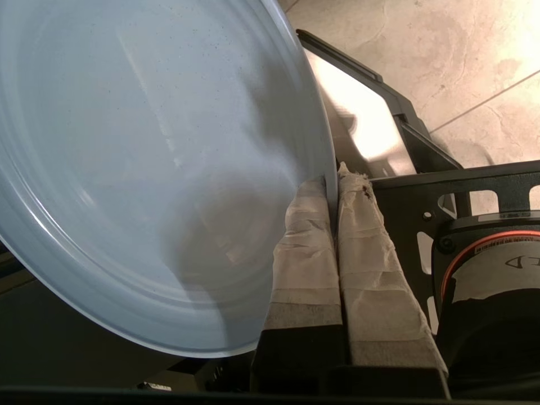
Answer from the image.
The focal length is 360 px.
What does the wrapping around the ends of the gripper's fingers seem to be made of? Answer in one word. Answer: Tape
what is distance between the point at (18,134) and the light-blue plate located at (126,169)
Use millimetres. Answer: 54 mm.
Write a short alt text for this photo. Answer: A robot gripper with tape-wrapped fingers grips the rim of a light-blue plate above a tiled floor.
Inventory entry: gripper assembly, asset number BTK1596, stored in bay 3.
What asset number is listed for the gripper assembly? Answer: The gripper assembly's asset number is BTK1596.
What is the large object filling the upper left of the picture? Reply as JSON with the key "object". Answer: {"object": "plate"}
Has the point at (111,38) got more than 70 mm of space between it and the camera? Answer: Yes.
Which is nearest the camera out of the point at (404,63) and the light-blue plate located at (126,169)? Answer: The light-blue plate located at (126,169).
